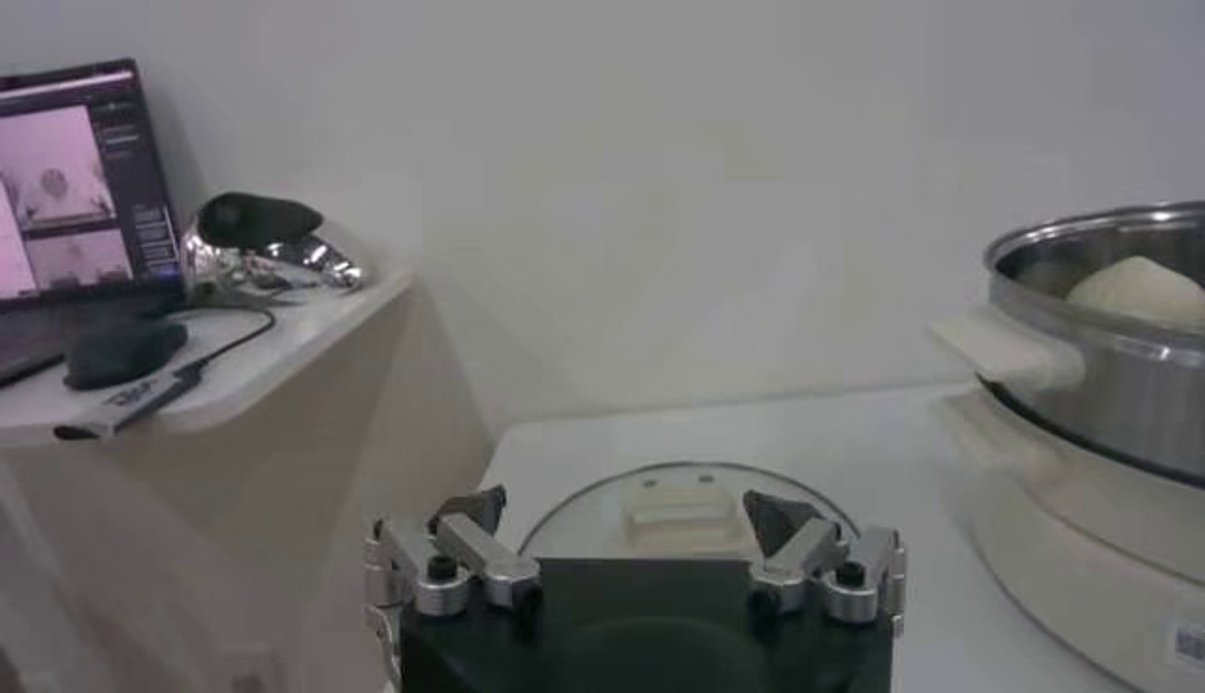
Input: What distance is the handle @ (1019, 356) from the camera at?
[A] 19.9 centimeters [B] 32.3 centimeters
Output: [B] 32.3 centimeters
